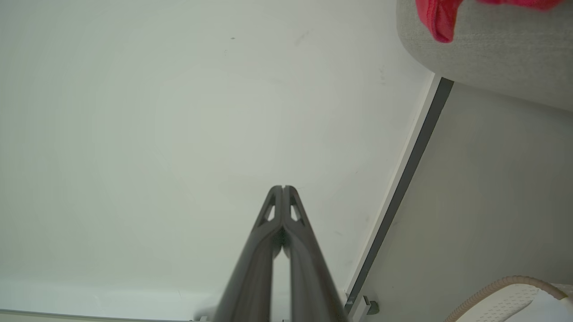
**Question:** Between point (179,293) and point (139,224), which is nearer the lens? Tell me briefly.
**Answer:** I'd say point (139,224).

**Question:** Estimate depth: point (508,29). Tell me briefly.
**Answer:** Its depth is about 15.5 cm.

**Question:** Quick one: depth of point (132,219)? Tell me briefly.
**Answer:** 75.4 cm or so.

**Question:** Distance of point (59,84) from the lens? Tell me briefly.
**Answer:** I'd estimate 52.4 cm.

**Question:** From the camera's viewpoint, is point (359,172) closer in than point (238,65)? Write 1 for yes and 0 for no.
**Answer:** 0

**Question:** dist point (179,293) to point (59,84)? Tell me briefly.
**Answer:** The distance is about 88.2 cm.

